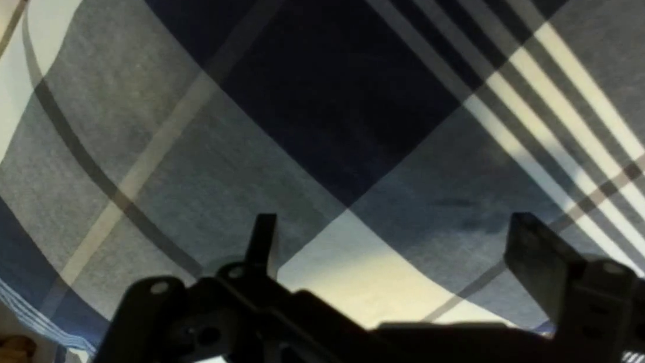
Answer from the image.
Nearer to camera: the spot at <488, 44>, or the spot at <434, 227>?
the spot at <488, 44>
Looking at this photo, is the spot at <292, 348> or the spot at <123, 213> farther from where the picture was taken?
the spot at <123, 213>
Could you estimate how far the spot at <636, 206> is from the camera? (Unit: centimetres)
roughly 18.8 centimeters
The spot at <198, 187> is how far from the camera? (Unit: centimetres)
roughly 19.5 centimeters
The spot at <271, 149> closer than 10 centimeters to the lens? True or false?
false
